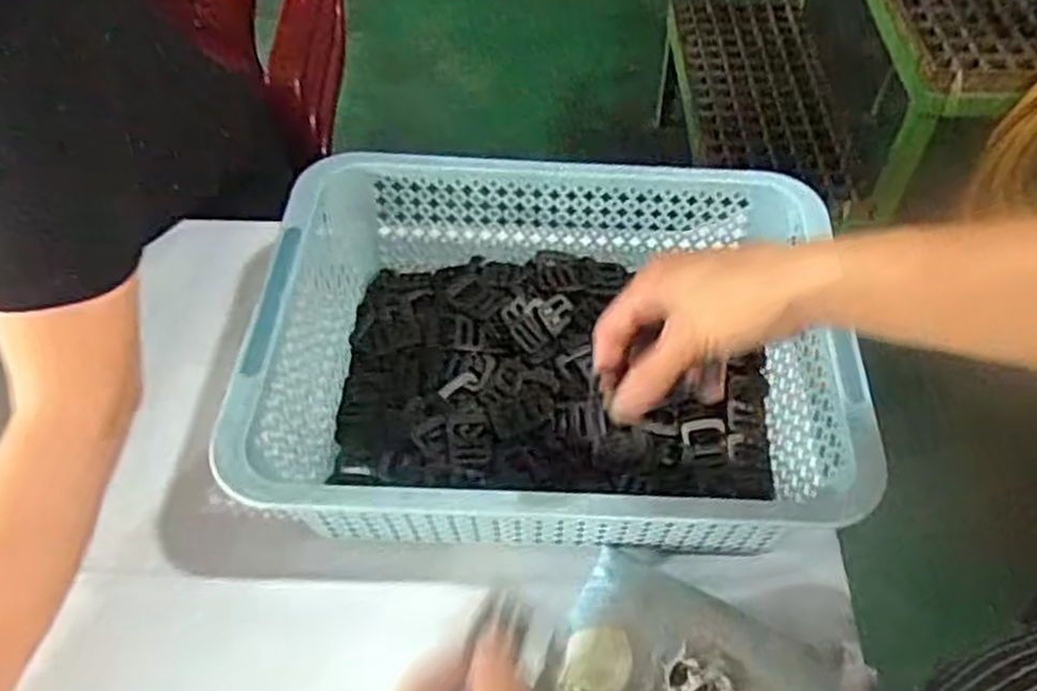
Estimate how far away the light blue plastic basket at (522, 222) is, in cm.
60.4
